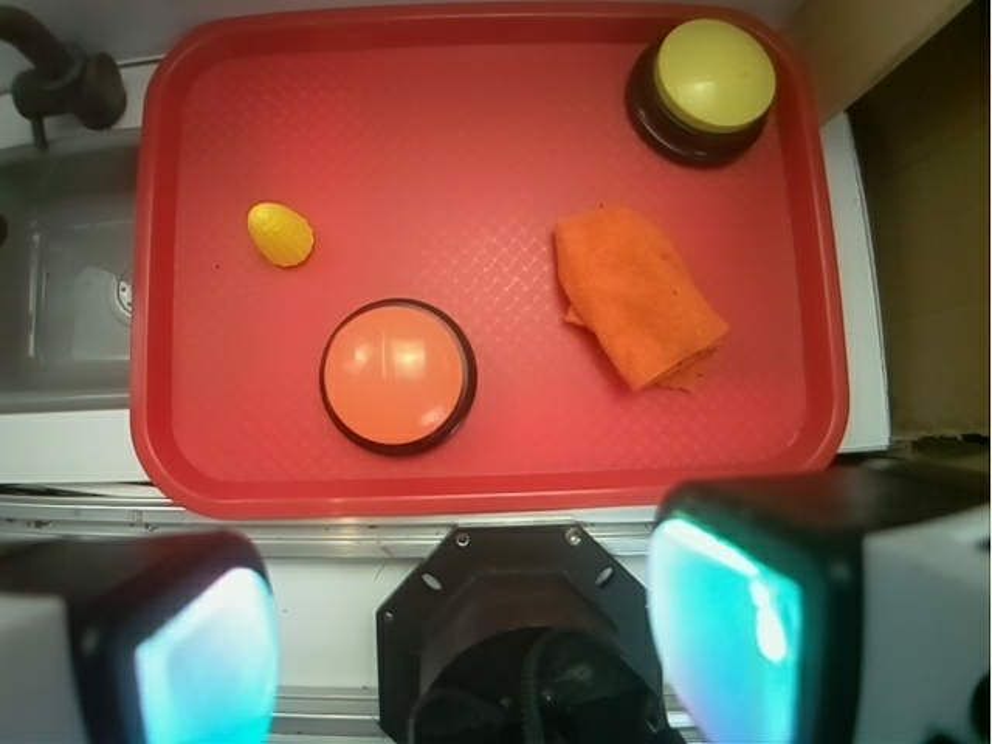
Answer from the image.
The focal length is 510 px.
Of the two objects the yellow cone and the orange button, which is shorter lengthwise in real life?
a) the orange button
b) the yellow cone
b
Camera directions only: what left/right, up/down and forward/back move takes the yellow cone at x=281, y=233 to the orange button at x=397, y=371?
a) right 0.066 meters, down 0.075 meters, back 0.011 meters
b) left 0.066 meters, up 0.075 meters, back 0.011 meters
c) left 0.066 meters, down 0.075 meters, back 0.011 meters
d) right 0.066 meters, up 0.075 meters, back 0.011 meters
a
